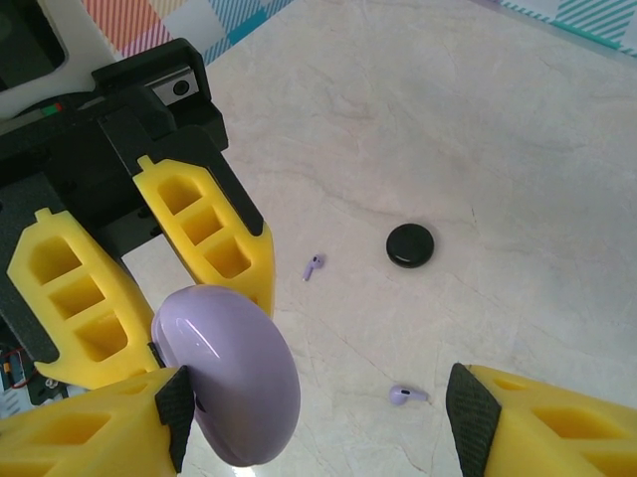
Question: Which word, left or right, makes 'the black round disc near column 410, row 242 is not to the ___ of the gripper' false from the camera's view?
Answer: right

Question: Measuring distance in pixels from the image's bottom edge, which of the black round disc near column 410, row 242 or the lilac earbud near column 399, row 395 is closer?
Answer: the lilac earbud

